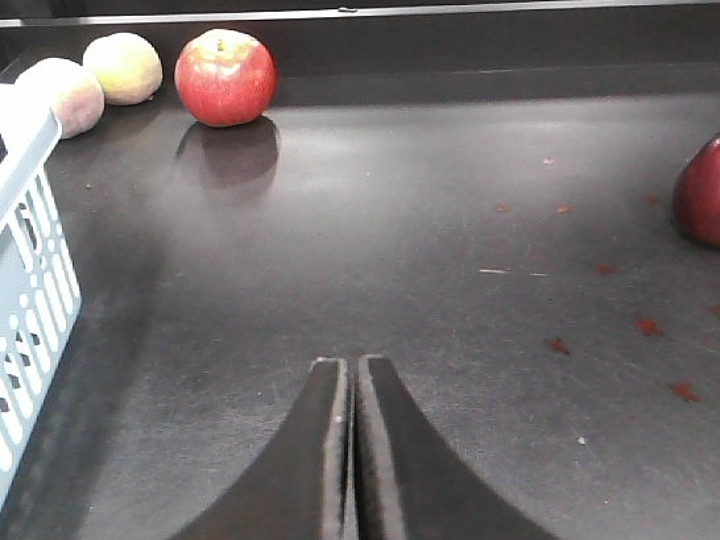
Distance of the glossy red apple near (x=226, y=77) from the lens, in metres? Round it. 0.64
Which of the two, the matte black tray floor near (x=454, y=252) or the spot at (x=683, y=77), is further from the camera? spot at (x=683, y=77)
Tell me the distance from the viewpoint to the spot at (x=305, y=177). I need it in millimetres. 609
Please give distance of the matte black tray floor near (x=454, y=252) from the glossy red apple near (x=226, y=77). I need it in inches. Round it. 12
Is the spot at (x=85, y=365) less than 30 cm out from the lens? No.
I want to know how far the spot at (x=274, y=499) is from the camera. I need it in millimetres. 74
